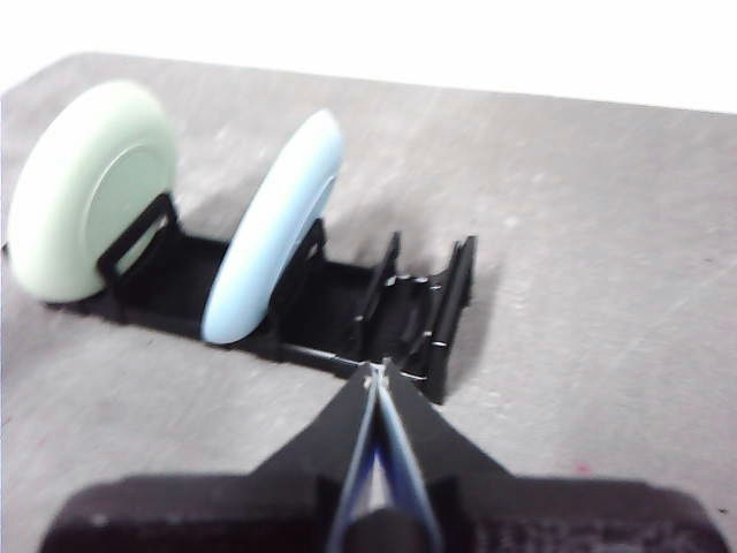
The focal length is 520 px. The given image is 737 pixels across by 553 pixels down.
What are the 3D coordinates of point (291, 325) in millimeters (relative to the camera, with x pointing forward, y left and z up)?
(450, 74, -44)

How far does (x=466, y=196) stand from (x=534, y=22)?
0.28 metres

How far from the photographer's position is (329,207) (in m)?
0.59

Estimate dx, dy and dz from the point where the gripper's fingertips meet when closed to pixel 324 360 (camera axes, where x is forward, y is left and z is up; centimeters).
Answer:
(29.5, 4.4, -4.5)

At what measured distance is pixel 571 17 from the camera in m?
0.67

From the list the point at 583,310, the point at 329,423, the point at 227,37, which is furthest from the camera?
the point at 227,37

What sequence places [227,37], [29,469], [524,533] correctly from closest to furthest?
1. [524,533]
2. [29,469]
3. [227,37]

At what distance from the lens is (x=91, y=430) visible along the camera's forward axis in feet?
1.36

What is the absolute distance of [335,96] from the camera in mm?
766

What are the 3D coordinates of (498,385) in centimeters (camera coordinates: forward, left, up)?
(42.2, -9.8, -9.0)

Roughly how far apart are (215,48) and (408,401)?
35.67 inches

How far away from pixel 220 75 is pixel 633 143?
2.026ft

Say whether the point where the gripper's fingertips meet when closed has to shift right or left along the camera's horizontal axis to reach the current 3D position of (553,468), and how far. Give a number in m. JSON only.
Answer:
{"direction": "right", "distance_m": 0.126}

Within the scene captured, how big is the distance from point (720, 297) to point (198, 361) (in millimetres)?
467

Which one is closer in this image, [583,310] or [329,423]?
[329,423]

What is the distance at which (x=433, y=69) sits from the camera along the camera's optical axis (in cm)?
77.3

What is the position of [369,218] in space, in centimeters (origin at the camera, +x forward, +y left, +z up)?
(57.8, 1.0, 6.3)

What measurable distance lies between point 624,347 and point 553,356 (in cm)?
6.0

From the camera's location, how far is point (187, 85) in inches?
32.08

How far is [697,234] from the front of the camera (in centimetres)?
52.4

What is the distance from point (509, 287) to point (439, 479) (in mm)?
435

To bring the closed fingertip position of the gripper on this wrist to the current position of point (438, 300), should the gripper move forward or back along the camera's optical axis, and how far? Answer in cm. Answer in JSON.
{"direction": "forward", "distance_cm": 25.2}

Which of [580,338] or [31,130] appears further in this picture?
[31,130]

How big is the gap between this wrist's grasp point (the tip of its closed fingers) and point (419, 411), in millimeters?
35

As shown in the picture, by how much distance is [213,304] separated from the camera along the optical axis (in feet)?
1.14

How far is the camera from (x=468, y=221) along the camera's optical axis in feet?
1.84

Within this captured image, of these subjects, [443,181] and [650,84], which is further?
[650,84]
